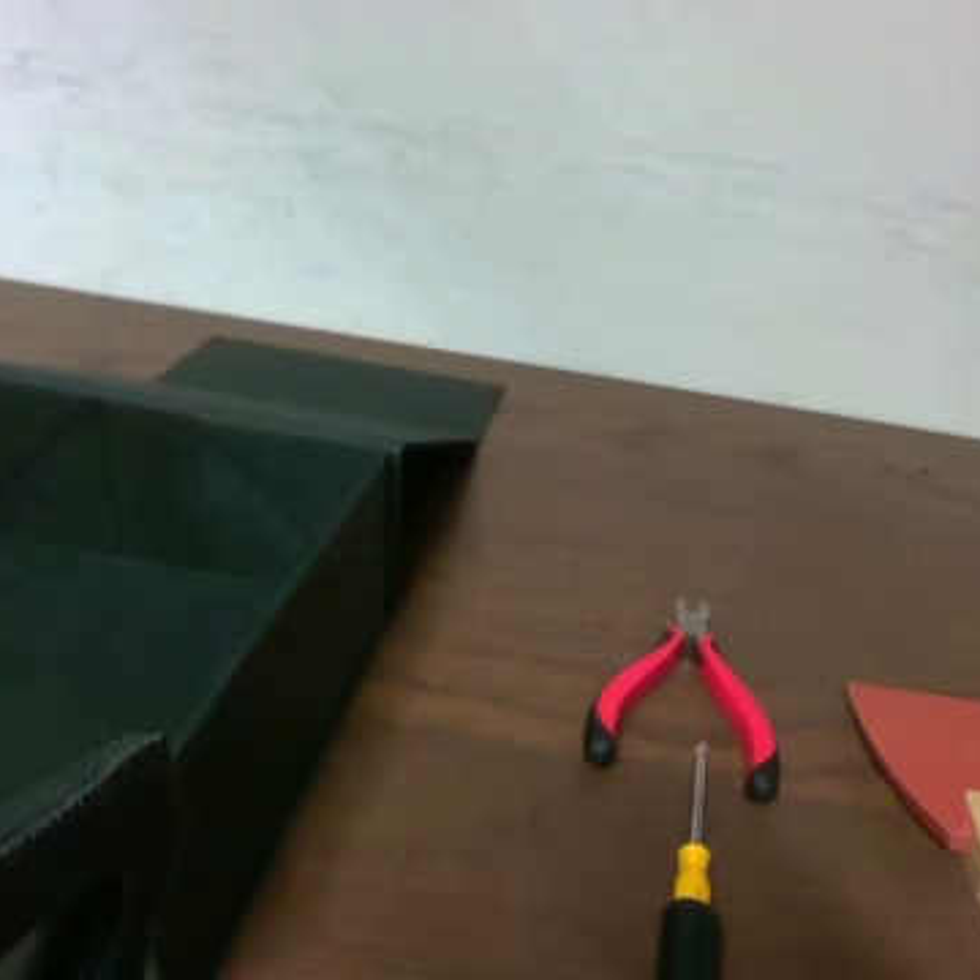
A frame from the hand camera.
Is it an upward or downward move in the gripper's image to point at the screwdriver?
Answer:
down
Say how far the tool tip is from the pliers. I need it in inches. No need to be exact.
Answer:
11 inches
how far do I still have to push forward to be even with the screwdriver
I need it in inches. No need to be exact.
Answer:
4 inches
